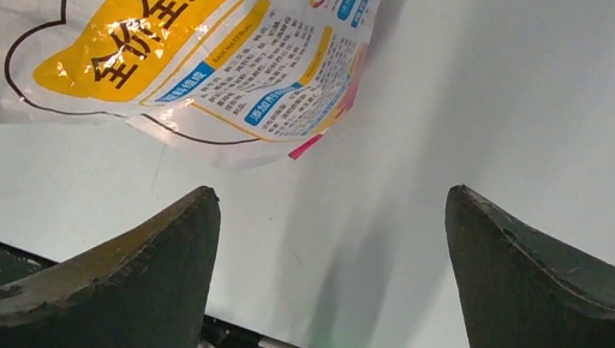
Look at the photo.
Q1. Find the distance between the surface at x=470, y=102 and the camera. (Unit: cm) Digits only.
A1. 41.6

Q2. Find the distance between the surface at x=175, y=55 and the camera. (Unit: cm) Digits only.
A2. 21.7

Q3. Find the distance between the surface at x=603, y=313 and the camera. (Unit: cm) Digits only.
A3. 6.1

